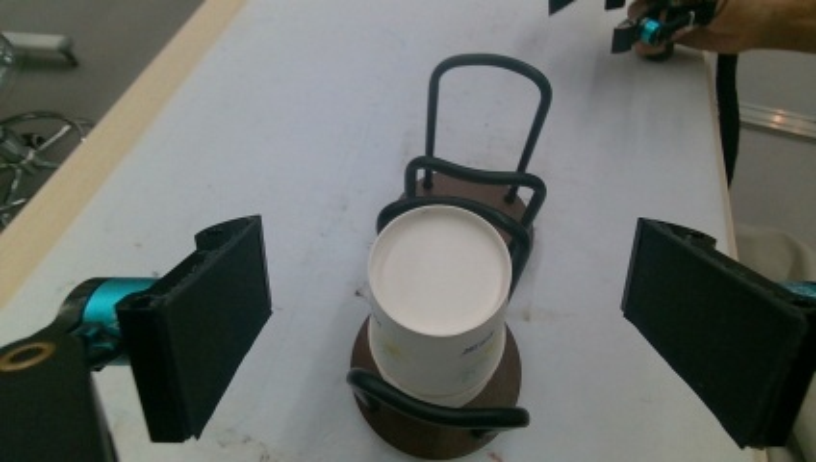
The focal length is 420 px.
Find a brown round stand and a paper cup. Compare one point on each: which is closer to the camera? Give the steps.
Brown round stand: at (424, 439), depth ≈ 24.3 cm
Paper cup: at (439, 270), depth ≈ 16.2 cm
Depths: 16.2 < 24.3
Answer: paper cup
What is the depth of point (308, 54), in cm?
43.4
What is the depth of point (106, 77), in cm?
135.0
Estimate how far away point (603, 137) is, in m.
0.370
